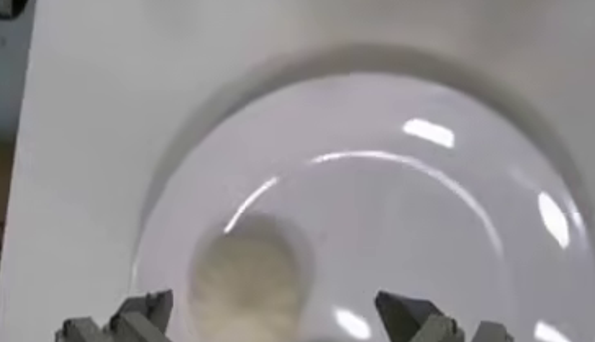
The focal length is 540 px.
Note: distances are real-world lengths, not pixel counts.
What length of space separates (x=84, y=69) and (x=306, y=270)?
214 millimetres

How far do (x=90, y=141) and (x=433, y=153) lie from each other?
24.2 cm

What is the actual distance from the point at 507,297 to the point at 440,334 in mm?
241

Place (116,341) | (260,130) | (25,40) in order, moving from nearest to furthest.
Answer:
1. (116,341)
2. (260,130)
3. (25,40)

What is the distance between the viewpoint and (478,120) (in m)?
0.37

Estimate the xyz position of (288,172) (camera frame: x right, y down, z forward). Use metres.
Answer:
(-0.007, 0.001, 0.374)

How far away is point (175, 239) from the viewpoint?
361 mm

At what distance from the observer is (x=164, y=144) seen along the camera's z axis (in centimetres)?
37.6

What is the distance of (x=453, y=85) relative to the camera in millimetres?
385

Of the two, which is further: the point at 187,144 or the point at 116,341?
the point at 187,144

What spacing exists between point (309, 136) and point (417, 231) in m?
0.10

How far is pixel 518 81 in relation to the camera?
388 mm

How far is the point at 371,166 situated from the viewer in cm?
37.9

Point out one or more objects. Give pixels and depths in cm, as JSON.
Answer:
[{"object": "plate", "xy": [458, 249], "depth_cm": 38.5}]

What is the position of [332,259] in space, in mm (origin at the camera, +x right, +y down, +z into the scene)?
(24, 62, 381)

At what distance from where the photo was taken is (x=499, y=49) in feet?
1.27

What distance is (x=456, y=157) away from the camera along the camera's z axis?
1.240 feet
